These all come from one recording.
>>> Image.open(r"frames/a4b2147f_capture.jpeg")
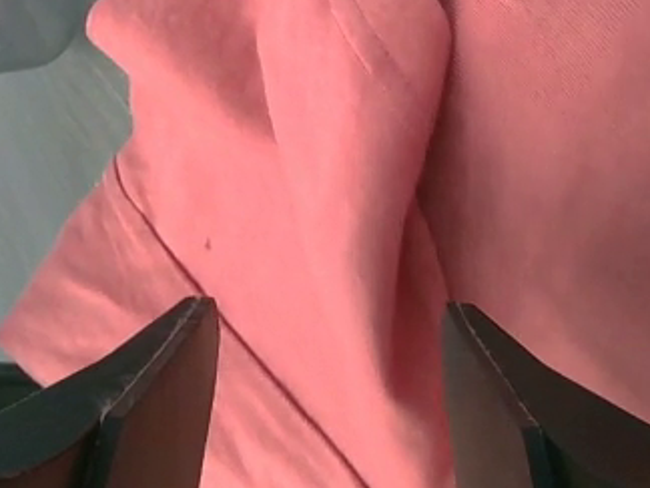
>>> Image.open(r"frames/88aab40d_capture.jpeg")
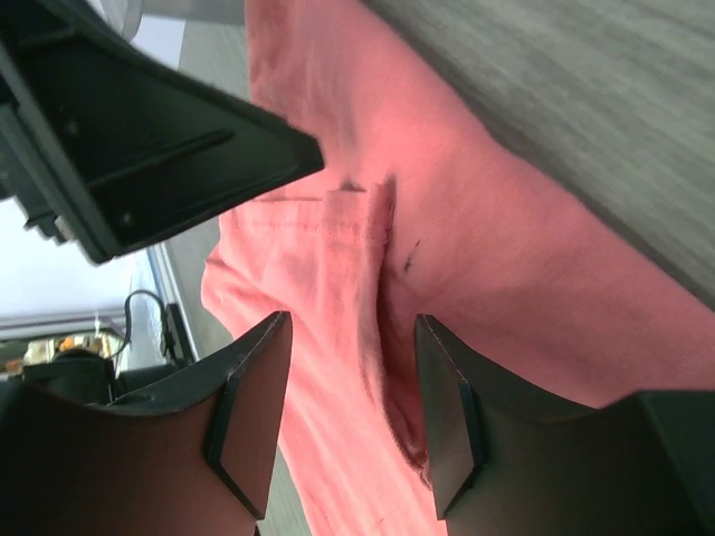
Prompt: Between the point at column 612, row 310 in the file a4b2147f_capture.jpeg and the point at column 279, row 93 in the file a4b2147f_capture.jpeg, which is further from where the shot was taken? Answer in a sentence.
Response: Comparing how far the point at column 279, row 93 in the file a4b2147f_capture.jpeg and the point at column 612, row 310 in the file a4b2147f_capture.jpeg are from the camera, the farther is the point at column 279, row 93 in the file a4b2147f_capture.jpeg.

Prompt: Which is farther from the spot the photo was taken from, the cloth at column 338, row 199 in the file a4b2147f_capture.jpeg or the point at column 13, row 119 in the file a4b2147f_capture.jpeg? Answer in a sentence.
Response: Comparing the point at column 13, row 119 in the file a4b2147f_capture.jpeg and the cloth at column 338, row 199 in the file a4b2147f_capture.jpeg, the more distant object is the point at column 13, row 119 in the file a4b2147f_capture.jpeg.

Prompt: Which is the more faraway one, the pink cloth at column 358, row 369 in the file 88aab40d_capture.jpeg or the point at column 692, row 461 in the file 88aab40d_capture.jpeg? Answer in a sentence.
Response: Between the pink cloth at column 358, row 369 in the file 88aab40d_capture.jpeg and the point at column 692, row 461 in the file 88aab40d_capture.jpeg, the more distant from the lens is the pink cloth at column 358, row 369 in the file 88aab40d_capture.jpeg.

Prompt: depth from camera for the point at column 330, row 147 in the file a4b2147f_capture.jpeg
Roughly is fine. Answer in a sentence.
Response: From where the picture was taken, the point at column 330, row 147 in the file a4b2147f_capture.jpeg is about 16 cm away.

